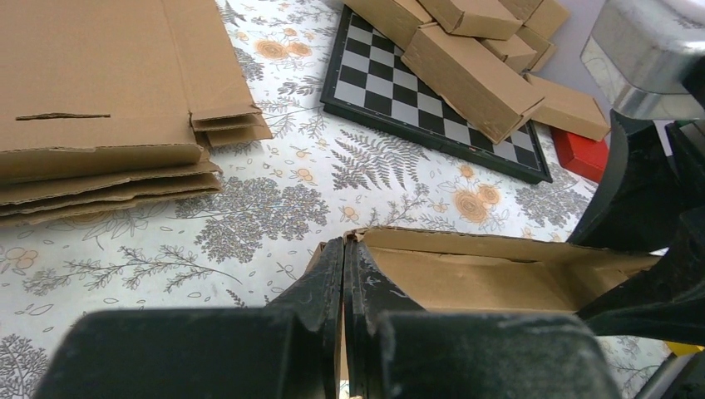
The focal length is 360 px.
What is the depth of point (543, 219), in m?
0.445
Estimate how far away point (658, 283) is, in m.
0.148
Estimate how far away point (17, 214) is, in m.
0.211
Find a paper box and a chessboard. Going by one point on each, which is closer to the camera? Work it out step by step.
Paper box: at (569, 111), depth: about 52.9 cm
Chessboard: at (375, 95), depth: about 43.7 cm
Compare the depths: 43.7 < 52.9
Answer: chessboard
